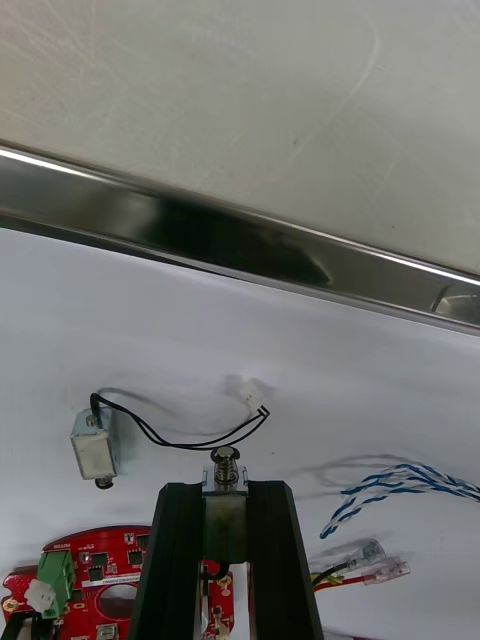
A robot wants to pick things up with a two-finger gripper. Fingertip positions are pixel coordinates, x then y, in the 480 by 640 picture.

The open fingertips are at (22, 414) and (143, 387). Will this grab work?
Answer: No

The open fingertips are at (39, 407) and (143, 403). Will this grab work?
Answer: No

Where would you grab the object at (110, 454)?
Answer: [[44, 444], [152, 434]]

